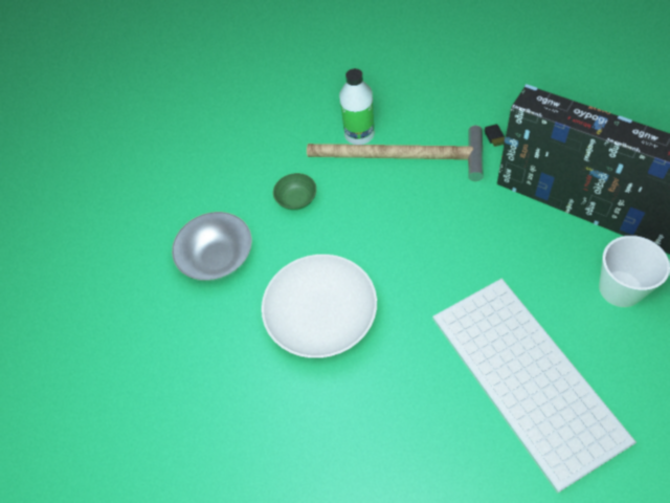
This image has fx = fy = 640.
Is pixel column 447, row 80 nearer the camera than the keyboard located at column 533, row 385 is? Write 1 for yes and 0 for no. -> 0
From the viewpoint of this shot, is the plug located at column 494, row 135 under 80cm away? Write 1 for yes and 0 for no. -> 0
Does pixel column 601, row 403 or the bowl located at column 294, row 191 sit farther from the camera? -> the bowl located at column 294, row 191
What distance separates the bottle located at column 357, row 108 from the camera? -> roughly 114.0cm
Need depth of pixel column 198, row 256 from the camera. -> roughly 111.3cm
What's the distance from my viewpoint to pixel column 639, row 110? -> roughly 119.9cm
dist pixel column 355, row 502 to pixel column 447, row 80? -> roughly 82.3cm
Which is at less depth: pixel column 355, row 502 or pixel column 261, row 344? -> pixel column 355, row 502
